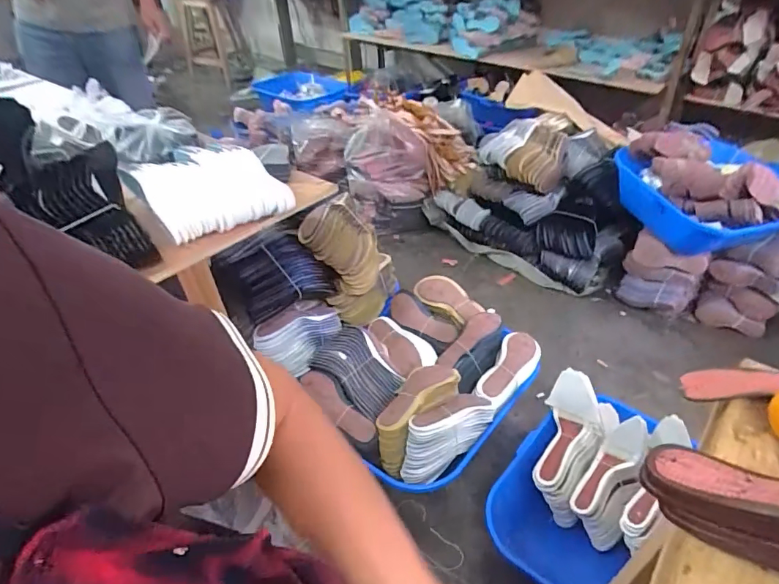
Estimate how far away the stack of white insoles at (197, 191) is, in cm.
76.9
